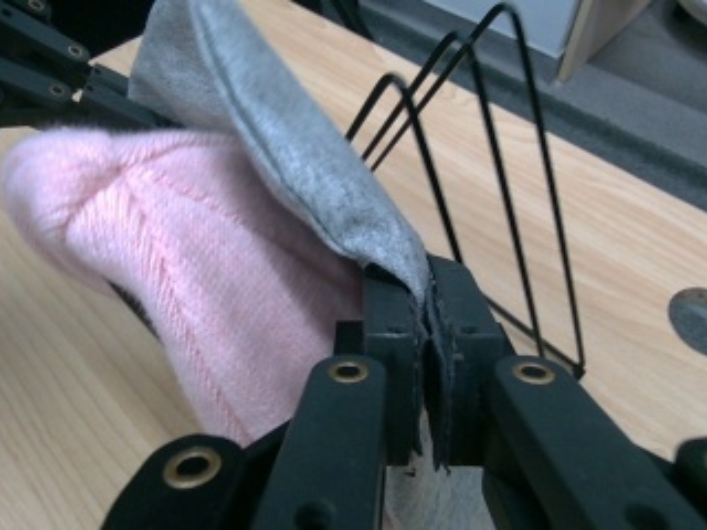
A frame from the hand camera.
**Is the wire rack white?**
No, it's black.

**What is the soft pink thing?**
A pink knitted cloth item

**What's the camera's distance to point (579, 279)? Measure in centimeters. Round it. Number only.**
30

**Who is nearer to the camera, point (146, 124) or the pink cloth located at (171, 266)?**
pink cloth located at (171, 266)

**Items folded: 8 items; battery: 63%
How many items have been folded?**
8 items

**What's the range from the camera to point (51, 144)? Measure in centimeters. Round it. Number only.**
10

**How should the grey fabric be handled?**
Grip it firmly but gently, and lift it slowly so it doesn't snag on the wire rack.

